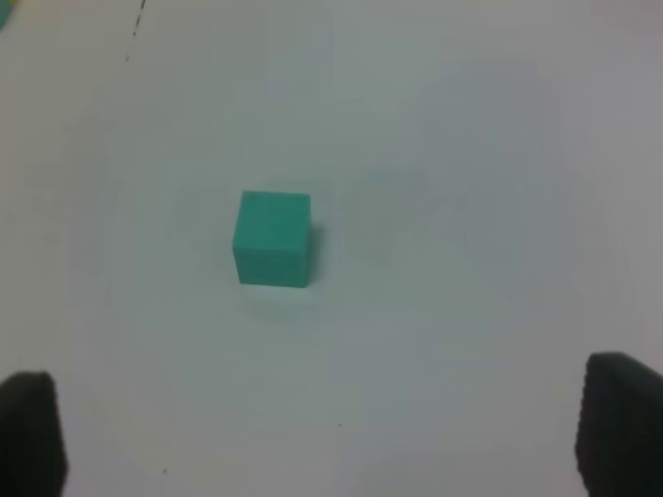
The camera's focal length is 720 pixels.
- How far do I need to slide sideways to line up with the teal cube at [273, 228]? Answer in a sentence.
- My estimate is 0.4 cm to the left.
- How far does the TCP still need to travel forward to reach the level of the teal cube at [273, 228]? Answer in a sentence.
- It's 21.0 cm.
